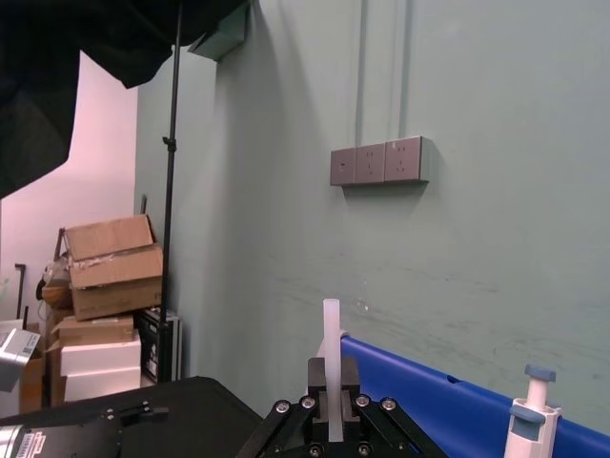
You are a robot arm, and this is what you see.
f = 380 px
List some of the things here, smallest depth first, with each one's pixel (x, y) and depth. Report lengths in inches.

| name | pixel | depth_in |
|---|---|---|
| black cloth | [205, 419] | 27.9 |
| wall power socket | [405, 160] | 29.8 |
| wall power socket | [370, 161] | 32.8 |
| black cloth | [42, 41] | 43.9 |
| black light stand | [164, 371] | 56.5 |
| white box | [75, 360] | 61.8 |
| white box | [86, 385] | 61.9 |
| cardboard box | [70, 331] | 63.7 |
| cardboard box | [54, 383] | 65.6 |
| cardboard box | [115, 266] | 67.7 |
| cardboard box | [31, 378] | 75.2 |

